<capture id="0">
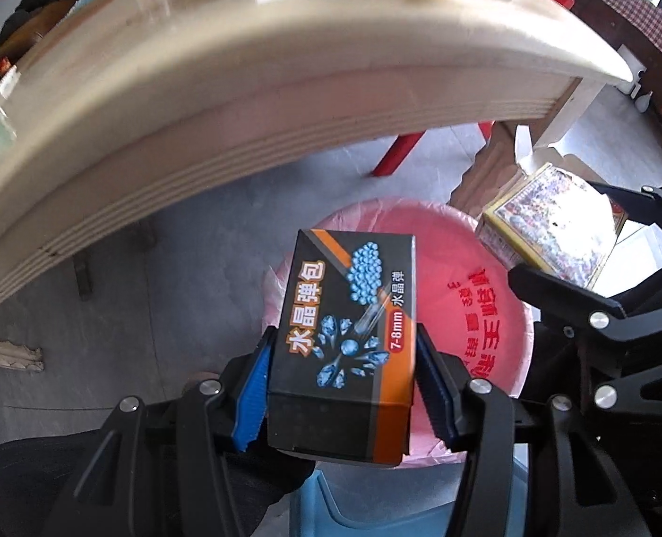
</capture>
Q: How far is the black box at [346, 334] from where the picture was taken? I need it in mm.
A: 99 millimeters
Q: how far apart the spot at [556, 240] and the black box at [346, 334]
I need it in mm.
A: 96 millimeters
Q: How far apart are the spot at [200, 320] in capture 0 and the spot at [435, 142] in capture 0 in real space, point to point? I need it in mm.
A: 657 millimeters
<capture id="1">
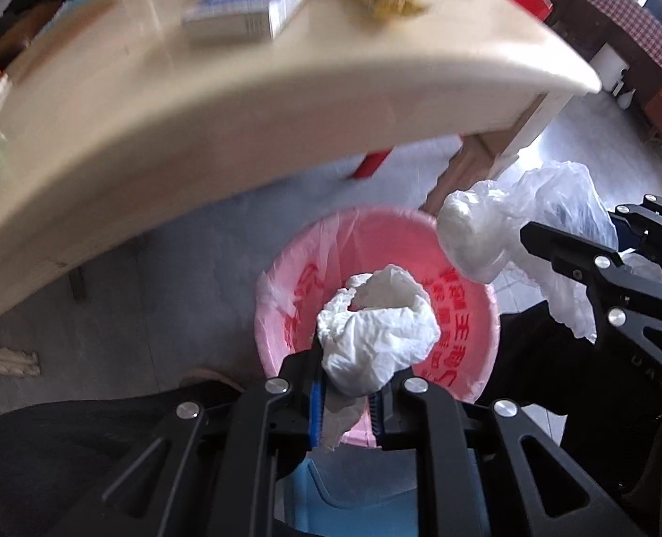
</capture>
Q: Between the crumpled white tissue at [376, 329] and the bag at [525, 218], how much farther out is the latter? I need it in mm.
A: 30 millimeters
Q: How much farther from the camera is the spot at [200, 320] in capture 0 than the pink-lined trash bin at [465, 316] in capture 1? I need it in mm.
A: 185 millimeters
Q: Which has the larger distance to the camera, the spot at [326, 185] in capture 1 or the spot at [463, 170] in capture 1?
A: The spot at [326, 185] in capture 1
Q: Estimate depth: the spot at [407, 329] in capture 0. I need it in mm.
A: 98 millimeters
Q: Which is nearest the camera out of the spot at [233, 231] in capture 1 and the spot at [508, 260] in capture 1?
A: The spot at [508, 260] in capture 1
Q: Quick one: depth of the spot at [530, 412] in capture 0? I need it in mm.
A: 63 millimeters
